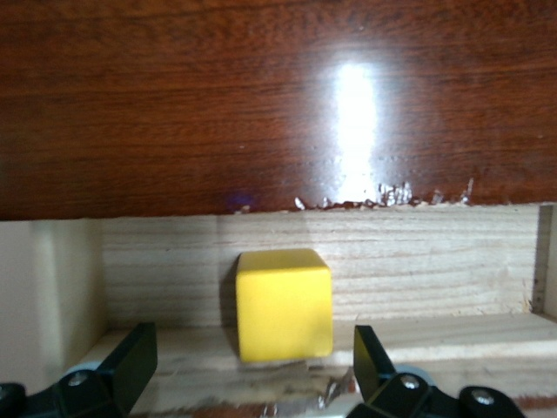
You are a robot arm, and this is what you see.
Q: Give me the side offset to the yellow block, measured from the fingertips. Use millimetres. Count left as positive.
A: -13
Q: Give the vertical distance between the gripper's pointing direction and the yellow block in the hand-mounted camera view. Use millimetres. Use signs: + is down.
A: -11
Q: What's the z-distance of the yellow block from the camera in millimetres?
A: 173
